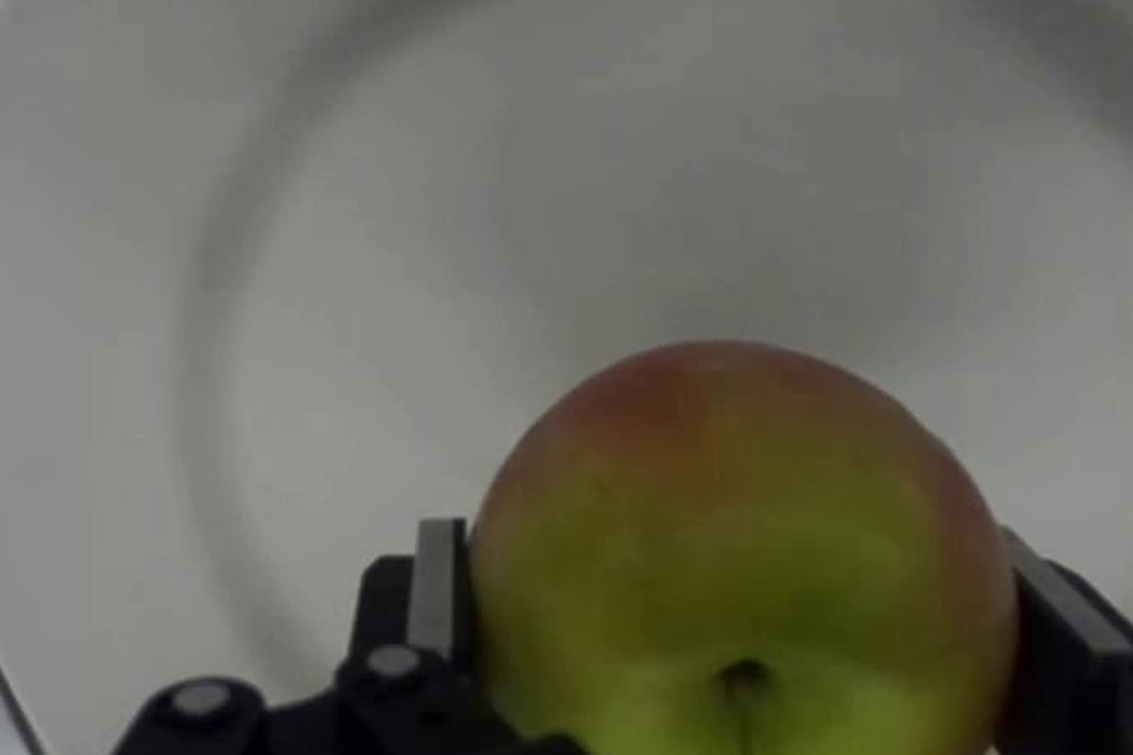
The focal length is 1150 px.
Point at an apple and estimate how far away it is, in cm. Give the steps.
Position in the image: (749, 508)
Edges: (517, 444), (988, 745)
Size in pixels = sqrt((988 - 517)**2 + (745 - 444)**2) = 559 px
True size ~ 6.8 cm
Distance from the camera = focal length * true size / size in pixels = 1150 * 6.8 / 559 = 14.0 cm
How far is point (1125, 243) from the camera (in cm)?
18.0
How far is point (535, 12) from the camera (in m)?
0.183
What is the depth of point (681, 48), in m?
0.182
